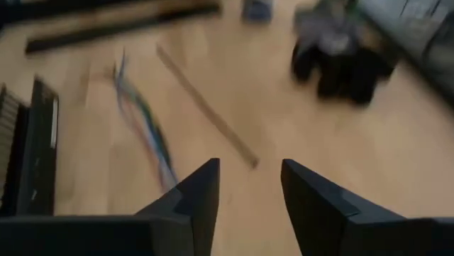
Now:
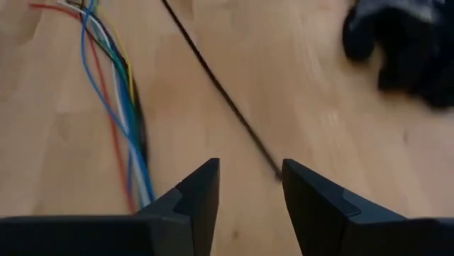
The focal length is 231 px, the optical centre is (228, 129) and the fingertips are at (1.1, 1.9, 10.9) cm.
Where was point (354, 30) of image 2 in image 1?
[299, 60]
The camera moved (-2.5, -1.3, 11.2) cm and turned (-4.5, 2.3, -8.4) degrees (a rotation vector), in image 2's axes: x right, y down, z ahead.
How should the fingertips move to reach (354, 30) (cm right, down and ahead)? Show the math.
Same point in image 1: (299, 60)
Lens distortion: small
Without the rotation = (299, 60) rotated by (4.5, -2.3, 8.4) degrees = (301, 52)
Parallax in x = 301 − 354 = -53 px
Pixels from centre = 301 − 228 = 73 px
Depth = (focal length × move right − pixels from centre × move ahead) / parallax = (231 × (-2.5) − 73 × 11.2) / (-53) = (-577.5 − 817.6) / (-53) = -1395.1 / (-53) = 26.3 cm
Right of the camera ≈ 14.5 cm
Down from the camera ≈ -11.4 cm
From the fingertips = (right, down, depth) − fingertips = (14.5, -11.4, 26.3) − (1.1, 1.9, 10.9) = (13.4, -13.3, 15.4) cm
Between the fingers? no
